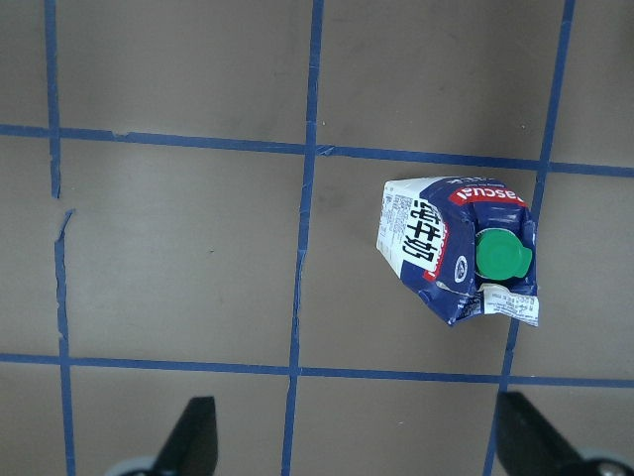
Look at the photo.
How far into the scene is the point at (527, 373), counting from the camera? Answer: ~52cm
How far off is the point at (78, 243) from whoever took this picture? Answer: ~46cm
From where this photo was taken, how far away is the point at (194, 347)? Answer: ~49cm
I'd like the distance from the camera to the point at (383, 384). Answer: ~51cm
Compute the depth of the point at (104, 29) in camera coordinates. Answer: ~42cm
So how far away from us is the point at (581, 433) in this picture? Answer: ~54cm
